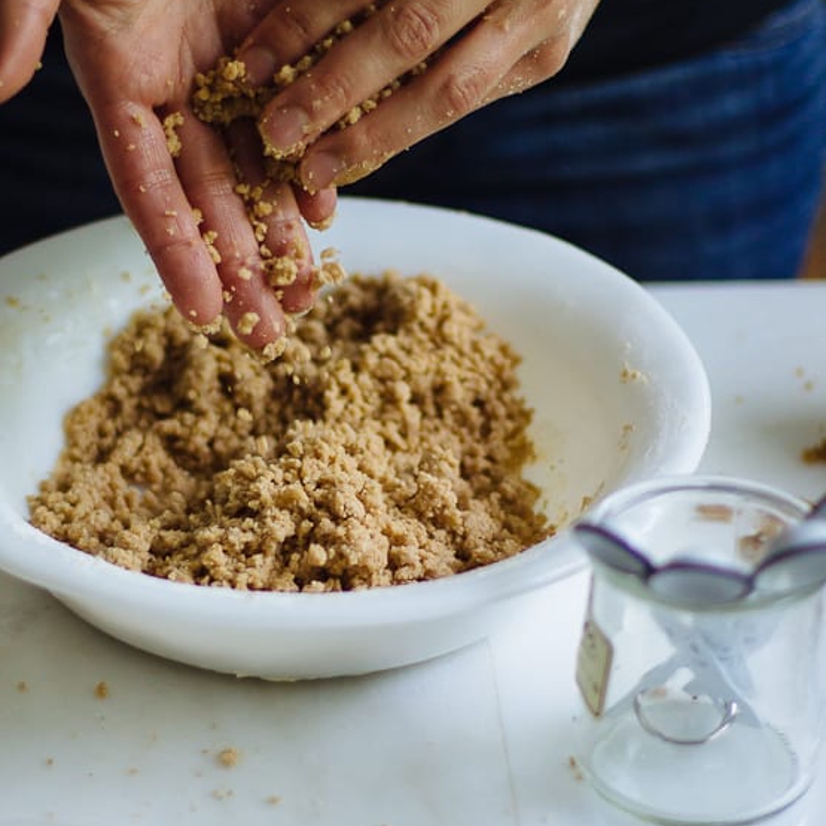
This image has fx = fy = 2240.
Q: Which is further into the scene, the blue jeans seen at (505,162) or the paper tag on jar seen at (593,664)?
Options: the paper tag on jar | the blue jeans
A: the blue jeans
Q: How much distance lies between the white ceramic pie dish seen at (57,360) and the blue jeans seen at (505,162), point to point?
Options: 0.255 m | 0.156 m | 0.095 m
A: 0.255 m
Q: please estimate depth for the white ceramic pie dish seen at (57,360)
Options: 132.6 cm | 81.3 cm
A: 81.3 cm
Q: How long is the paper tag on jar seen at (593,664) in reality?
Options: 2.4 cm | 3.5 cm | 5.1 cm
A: 3.5 cm
